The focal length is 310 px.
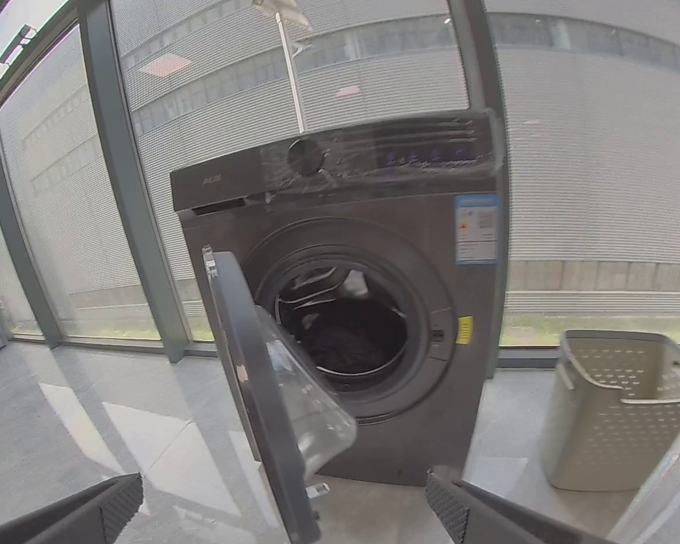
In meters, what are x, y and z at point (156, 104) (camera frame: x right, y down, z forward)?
(-0.783, -0.798, 1.163)

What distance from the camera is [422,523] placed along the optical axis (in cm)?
58.5

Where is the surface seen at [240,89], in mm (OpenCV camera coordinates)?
(-357, -732, 1091)

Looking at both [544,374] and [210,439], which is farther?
[544,374]

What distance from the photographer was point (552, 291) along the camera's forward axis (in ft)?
3.552

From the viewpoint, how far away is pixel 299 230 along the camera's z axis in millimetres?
536

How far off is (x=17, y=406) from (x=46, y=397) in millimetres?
209

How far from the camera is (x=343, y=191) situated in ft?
1.631

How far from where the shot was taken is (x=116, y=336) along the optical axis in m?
1.657

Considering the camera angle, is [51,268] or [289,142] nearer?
[289,142]

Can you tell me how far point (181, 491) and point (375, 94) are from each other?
1.438m

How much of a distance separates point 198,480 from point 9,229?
237.1cm

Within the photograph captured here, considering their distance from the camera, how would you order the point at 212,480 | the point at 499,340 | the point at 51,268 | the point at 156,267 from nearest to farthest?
the point at 212,480
the point at 499,340
the point at 156,267
the point at 51,268

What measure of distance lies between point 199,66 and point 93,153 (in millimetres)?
763

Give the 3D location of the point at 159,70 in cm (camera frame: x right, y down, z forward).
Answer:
(-74.1, -94.0, 110.8)

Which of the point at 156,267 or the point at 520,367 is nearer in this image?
the point at 520,367

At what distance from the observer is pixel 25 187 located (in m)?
1.430

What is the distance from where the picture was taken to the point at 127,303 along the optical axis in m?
1.530

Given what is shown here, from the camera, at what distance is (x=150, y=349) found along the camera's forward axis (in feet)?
5.028

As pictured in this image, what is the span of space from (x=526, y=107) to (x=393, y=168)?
785 millimetres

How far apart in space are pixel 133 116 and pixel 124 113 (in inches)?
1.84

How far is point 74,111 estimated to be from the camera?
3.946 feet

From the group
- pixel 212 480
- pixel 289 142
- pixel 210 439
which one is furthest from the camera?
pixel 210 439
